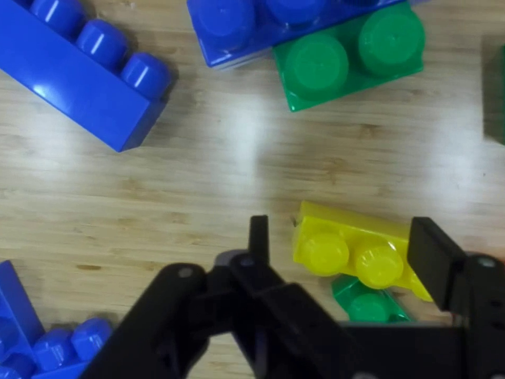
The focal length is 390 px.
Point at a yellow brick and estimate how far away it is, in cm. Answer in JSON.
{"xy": [355, 247], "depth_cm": 22.2}
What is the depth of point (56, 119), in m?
0.263
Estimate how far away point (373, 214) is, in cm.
26.7
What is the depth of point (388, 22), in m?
0.147
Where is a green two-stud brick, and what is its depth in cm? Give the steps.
Position in the image: (350, 58)
Edge pixels: (281, 79), (424, 33)
Size in the image = sqrt((424 - 281)^2 + (79 - 33)^2) = 150 px
True size: about 5.8 cm
Distance = focal length * true size / size in the image = 390 * 5.8 / 150 = 15.1 cm
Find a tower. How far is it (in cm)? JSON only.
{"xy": [256, 23], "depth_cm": 16.5}
